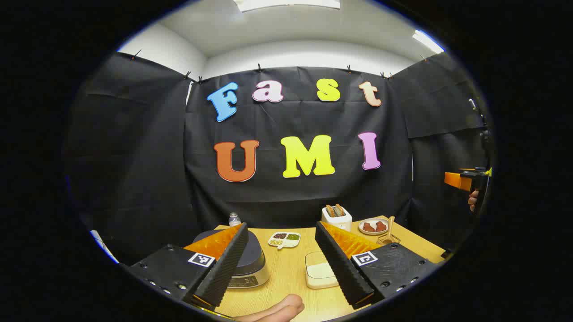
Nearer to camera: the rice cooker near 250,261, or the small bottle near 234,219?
The rice cooker.

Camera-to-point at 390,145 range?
35.6 inches.

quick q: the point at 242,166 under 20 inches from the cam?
No.

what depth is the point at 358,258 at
2.4 inches.

